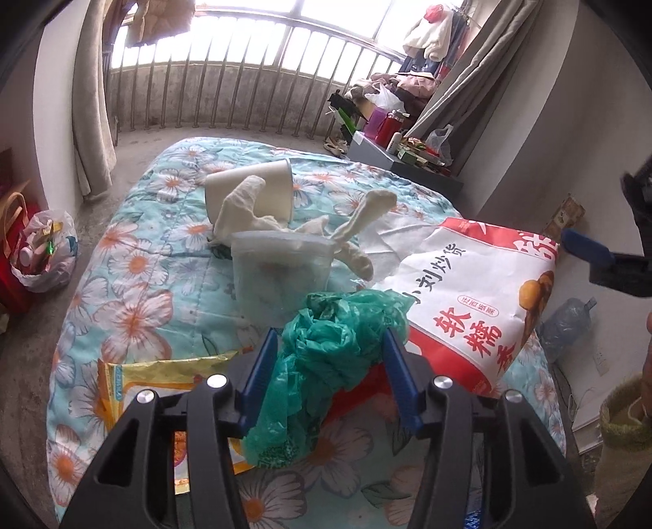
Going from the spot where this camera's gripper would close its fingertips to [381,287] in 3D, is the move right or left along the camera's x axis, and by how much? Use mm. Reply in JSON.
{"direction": "right", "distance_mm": 44}

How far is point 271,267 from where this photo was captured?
6.64 inches

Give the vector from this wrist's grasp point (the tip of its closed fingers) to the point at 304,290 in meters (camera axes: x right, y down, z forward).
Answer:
(-0.015, -0.024, 0.047)

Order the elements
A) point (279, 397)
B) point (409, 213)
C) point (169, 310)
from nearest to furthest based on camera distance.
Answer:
point (279, 397)
point (169, 310)
point (409, 213)

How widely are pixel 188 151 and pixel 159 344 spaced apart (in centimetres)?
29.7

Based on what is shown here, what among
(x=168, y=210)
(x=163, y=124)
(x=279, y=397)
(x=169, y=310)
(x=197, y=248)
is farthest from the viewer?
(x=163, y=124)

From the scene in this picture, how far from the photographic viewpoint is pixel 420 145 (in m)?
1.07

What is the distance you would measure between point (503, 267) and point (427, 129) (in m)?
1.35

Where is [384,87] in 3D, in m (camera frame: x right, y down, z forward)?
(0.343, -1.101, 1.145)

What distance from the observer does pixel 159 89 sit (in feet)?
4.00

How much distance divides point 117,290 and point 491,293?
28.6 centimetres

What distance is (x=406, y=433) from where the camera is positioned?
15.4 centimetres

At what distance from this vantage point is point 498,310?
13.8cm

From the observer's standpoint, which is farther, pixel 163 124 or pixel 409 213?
pixel 163 124

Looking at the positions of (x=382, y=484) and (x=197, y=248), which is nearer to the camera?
(x=382, y=484)

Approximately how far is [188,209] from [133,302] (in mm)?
133

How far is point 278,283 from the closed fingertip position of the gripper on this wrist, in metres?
0.06

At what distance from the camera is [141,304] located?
15.3cm

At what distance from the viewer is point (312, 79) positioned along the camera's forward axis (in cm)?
159.2

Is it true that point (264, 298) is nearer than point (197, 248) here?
Yes

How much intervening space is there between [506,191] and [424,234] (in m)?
1.36

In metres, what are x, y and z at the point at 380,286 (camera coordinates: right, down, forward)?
(0.043, 0.009, 0.196)

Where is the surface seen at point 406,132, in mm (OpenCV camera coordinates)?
(461, -828, 1235)

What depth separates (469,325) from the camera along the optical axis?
0.14 metres

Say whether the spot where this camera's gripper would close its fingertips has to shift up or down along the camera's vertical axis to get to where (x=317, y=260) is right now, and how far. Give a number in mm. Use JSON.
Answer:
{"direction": "up", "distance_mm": 44}

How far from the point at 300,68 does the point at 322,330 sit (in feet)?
7.10

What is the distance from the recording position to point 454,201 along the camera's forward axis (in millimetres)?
1350
